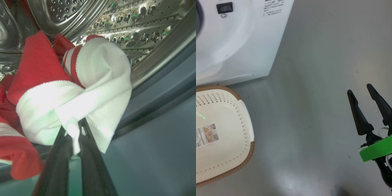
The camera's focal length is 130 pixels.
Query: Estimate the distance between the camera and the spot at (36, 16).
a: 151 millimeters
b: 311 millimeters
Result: b
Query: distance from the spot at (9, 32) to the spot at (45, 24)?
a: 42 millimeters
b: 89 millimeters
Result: b
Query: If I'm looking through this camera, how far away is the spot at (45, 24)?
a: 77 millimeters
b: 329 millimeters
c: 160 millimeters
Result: b
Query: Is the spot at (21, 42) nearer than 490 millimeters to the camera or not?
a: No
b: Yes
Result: b
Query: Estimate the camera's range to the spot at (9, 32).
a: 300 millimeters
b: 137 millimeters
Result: a
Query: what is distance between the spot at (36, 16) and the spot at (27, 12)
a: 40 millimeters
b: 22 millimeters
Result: b
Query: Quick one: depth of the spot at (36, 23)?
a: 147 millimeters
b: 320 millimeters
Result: b
